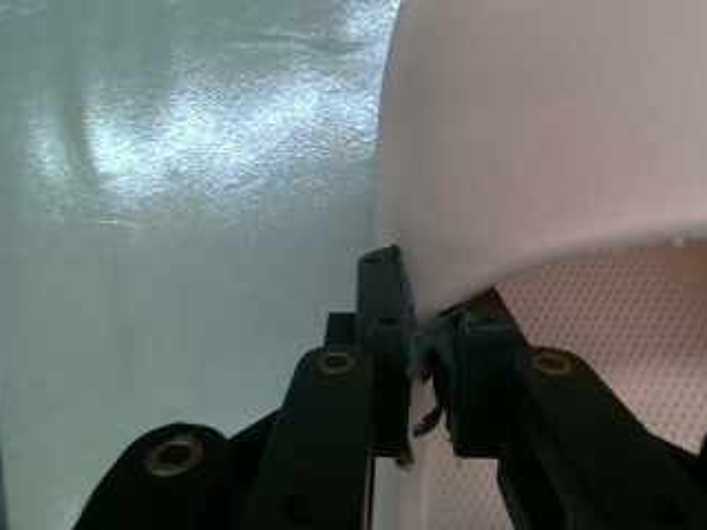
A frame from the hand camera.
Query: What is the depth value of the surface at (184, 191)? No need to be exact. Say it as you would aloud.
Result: thirty-four centimetres
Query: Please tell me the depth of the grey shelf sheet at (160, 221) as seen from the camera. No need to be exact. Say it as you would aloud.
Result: thirty-four centimetres
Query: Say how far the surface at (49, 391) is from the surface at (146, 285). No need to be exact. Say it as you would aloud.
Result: ten centimetres
